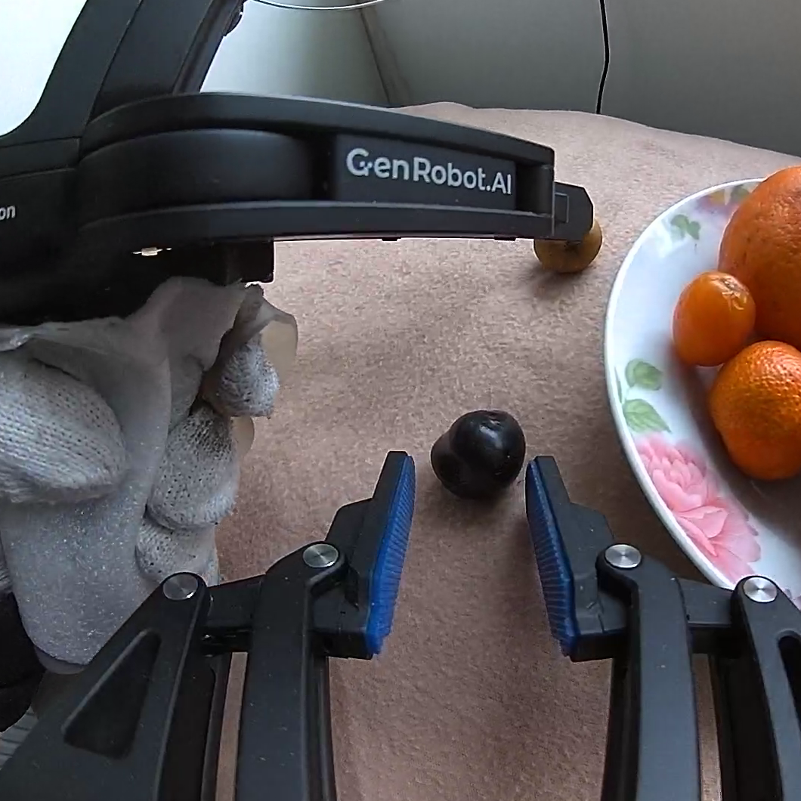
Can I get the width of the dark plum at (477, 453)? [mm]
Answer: Approx. 28 mm.
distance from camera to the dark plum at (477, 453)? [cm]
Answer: Approx. 12 cm.
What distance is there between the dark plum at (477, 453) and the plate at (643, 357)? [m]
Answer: Approx. 0.05 m.
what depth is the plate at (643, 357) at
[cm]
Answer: Approx. 13 cm.
